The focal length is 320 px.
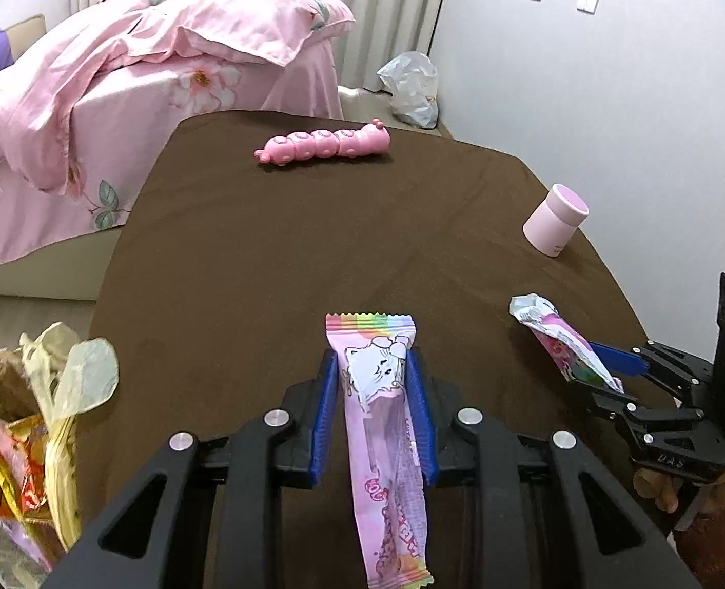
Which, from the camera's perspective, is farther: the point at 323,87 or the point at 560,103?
the point at 560,103

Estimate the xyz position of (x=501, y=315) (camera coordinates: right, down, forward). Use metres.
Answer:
(0.108, 0.017, 0.229)

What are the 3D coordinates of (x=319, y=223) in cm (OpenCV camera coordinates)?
(-3.3, -5.5, 24.1)

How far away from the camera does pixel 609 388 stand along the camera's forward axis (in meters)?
0.146

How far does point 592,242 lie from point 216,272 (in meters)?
0.886

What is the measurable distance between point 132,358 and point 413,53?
6.444 ft

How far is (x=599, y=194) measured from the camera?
63.9cm

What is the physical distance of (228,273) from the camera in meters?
0.193

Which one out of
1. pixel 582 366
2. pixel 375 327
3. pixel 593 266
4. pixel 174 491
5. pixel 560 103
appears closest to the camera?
pixel 174 491

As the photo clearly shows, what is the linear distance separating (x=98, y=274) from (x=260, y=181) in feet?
1.949

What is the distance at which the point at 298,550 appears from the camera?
0.358 ft

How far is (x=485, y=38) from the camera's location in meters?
1.019

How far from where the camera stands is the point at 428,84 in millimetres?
1436

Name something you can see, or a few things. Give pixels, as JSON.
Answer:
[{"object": "crumpled yellowish plastic bag", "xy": [59, 381]}]

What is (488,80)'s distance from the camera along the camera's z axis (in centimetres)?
108.0

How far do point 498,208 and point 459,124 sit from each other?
1.348 meters

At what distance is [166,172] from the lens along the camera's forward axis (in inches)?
9.39

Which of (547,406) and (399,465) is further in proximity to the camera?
(547,406)
